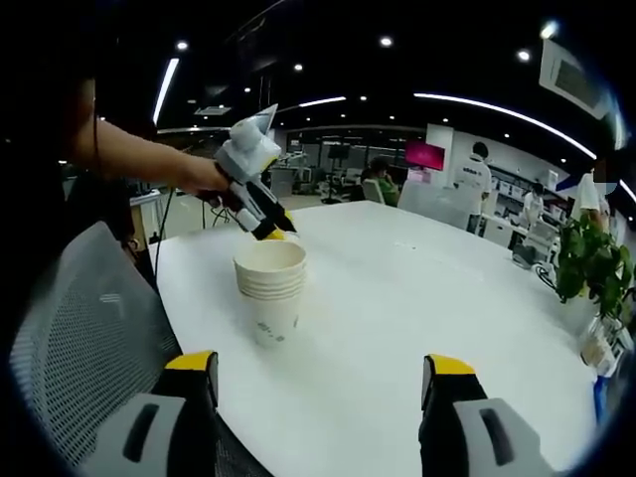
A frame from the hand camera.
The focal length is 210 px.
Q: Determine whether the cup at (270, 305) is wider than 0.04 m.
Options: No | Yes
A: Yes
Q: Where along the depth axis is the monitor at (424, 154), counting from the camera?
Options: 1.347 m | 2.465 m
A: 2.465 m
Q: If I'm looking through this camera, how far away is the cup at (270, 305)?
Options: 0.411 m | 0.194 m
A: 0.194 m
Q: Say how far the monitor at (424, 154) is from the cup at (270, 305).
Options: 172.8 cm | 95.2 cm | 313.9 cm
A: 313.9 cm
